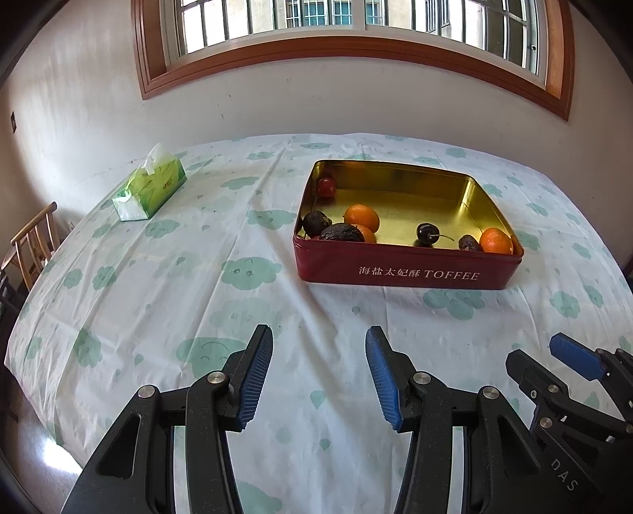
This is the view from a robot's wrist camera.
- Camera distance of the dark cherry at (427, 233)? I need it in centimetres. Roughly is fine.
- About 25 cm
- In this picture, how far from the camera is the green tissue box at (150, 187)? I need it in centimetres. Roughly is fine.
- About 33 cm
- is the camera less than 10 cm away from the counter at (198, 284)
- No
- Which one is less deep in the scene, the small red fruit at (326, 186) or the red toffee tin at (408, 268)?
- The red toffee tin
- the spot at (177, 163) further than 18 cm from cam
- Yes
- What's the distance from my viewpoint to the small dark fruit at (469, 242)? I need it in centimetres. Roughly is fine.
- About 22 cm
